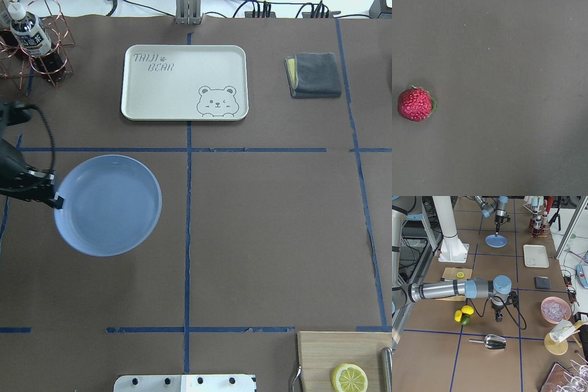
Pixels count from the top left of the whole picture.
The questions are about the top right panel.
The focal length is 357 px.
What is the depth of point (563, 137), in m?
0.342
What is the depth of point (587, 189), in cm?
34.2
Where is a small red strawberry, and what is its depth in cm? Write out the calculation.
Pixel: (415, 104)
Endpoints: (399, 96), (431, 112)
Apparent size = sqrt((431 - 399)^2 + (112 - 96)^2) = 36 px
Physical size: about 3.4 cm
Depth = focal length * physical size / apparent size = 357 * 3.4 / 36 = 33.7 cm
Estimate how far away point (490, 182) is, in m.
0.351
